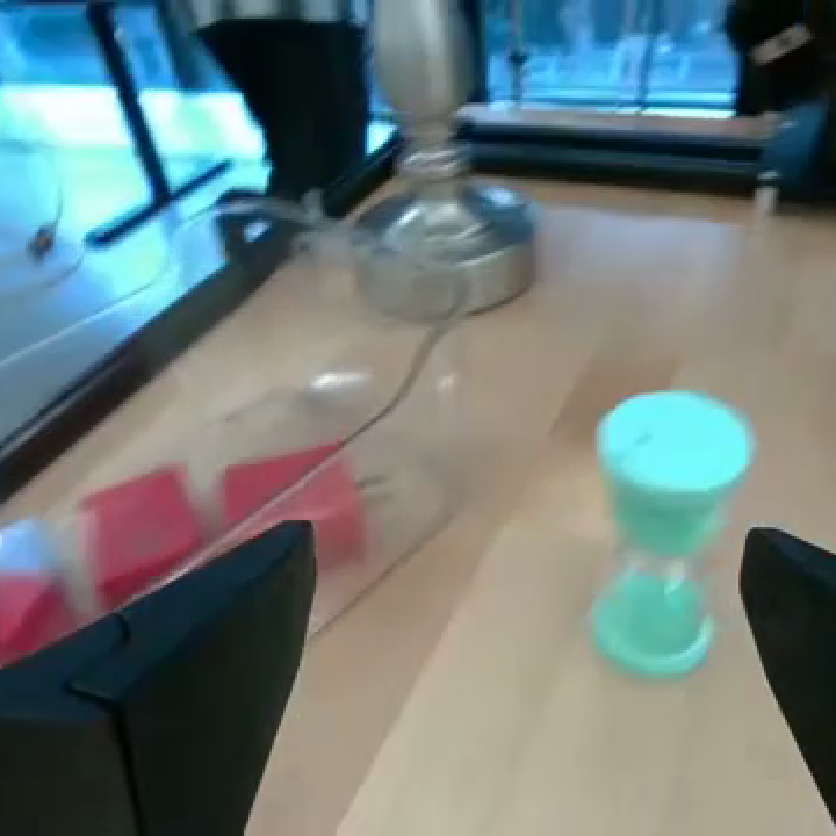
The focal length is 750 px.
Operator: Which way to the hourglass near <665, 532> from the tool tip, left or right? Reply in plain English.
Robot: The hourglass near <665, 532> is positioned to the gripper's right.
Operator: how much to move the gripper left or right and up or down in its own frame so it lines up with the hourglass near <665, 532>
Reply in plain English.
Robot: The sideways and vertical offset from the gripper's axis to the hourglass near <665, 532> is 5.3cm to the right and 5.2cm down.
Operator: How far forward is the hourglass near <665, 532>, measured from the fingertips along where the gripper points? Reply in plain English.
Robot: Measured along the approach axis, the fingertips are short of the hourglass near <665, 532> by 10.6cm.
